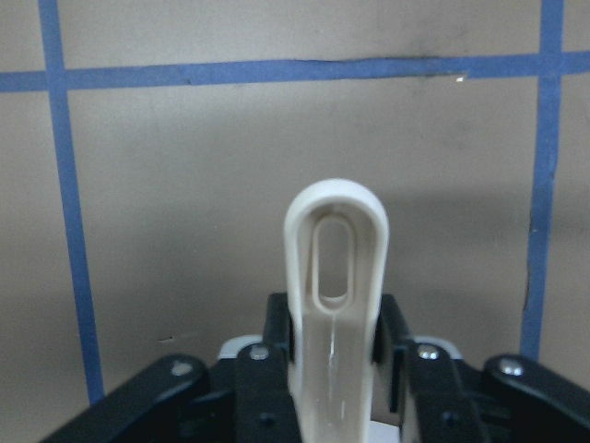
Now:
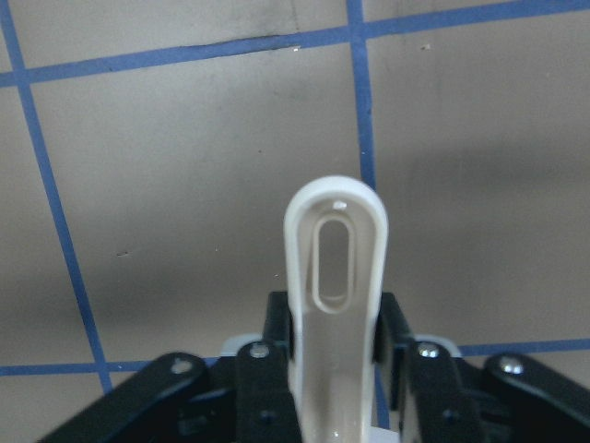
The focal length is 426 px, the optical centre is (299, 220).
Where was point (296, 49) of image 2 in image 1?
[460, 79]
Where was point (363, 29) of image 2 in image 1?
[560, 61]
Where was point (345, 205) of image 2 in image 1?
moved
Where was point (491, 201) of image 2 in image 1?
out of view
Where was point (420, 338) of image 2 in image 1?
on the gripper
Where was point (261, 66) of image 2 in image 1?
[406, 98]
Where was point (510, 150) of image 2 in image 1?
out of view
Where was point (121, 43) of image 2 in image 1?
[209, 47]
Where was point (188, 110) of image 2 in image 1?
[292, 147]
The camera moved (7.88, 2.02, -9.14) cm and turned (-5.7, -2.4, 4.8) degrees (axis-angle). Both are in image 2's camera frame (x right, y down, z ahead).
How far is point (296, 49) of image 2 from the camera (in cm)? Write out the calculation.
Same point in image 1: (460, 79)
Lens distortion: small
Corrected for the turn = (460, 79) rotated by (5.7, 2.4, -4.8) degrees = (473, 13)
Parallax in x = 473 - 296 = 177 px
Pixels from centre = 473 - 299 = 174 px
Depth = (focal length * move right - pixels from centre * move ahead) / parallax = (426 * 7.88 - 174 * (-9.14)) / 177 = (3356.88 - (-1590.36)) / 177 = 4947.24 / 177 = 28.0 cm
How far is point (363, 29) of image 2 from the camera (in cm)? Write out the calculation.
Same point in image 1: (560, 61)
Lens distortion: small
Corrected for the turn = (560, 61) rotated by (5.7, 2.4, -4.8) degrees = (581, -19)
Parallax in x = 581 - 363 = 218 px
Pixels from centre = 581 - 299 = 282 px
Depth = (focal length * move right - pixels from centre * move ahead) / parallax = (426 * 7.88 - 282 * (-9.14)) / 218 = (3356.88 - (-2577.48)) / 218 = 5934.36 / 218 = 27.2 cm
